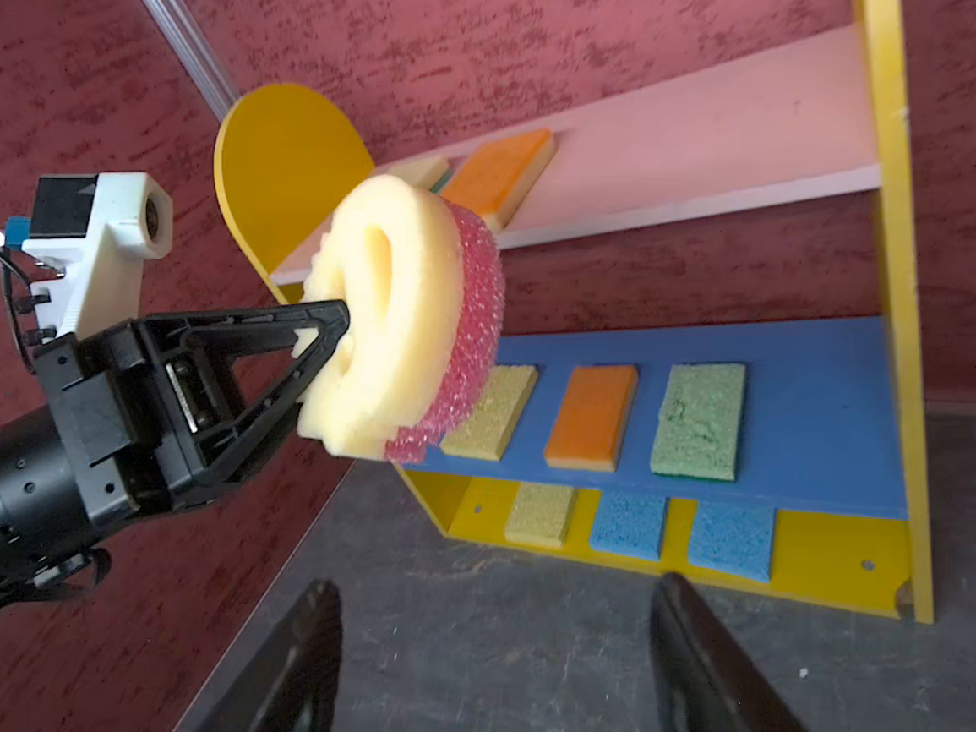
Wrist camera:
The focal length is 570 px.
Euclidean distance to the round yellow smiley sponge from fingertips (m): 0.12
